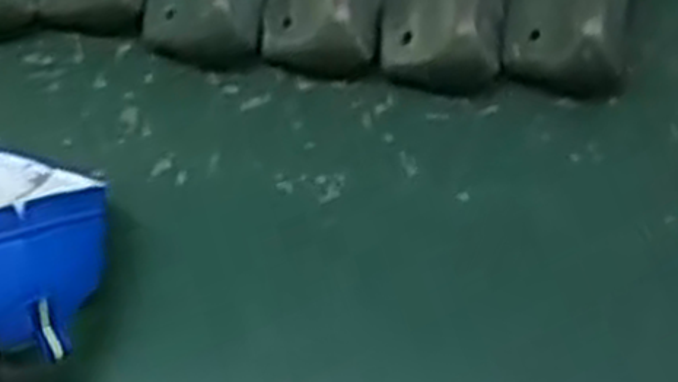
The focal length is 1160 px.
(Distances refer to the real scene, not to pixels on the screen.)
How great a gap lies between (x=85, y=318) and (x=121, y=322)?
2.2cm

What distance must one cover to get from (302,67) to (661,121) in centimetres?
23.4

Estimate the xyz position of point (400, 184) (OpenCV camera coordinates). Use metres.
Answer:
(0.037, -0.004, 0.699)

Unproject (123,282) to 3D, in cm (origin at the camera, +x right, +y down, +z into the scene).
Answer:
(-12.0, 5.1, 68.3)

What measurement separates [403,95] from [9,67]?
269 mm

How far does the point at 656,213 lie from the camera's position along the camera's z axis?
2.167ft

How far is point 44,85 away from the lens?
791 millimetres

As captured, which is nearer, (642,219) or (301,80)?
(642,219)

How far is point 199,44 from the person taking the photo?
766mm

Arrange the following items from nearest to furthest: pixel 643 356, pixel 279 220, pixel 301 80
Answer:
1. pixel 643 356
2. pixel 279 220
3. pixel 301 80

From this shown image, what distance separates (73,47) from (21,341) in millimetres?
256

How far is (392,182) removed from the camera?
0.701 meters

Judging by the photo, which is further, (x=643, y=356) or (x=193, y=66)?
(x=193, y=66)

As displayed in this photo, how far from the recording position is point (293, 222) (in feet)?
2.263

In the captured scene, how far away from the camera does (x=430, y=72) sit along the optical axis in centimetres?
73.2

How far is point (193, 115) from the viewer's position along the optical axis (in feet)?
2.474

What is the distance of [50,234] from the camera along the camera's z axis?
24.79 inches

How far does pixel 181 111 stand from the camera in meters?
0.757

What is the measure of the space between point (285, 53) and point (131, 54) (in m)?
0.107

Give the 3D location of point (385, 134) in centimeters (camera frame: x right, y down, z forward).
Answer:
(2.9, -3.5, 72.6)

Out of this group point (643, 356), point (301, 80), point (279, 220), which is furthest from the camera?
point (301, 80)

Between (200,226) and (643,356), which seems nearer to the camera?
(643,356)

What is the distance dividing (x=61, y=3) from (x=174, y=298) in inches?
9.91
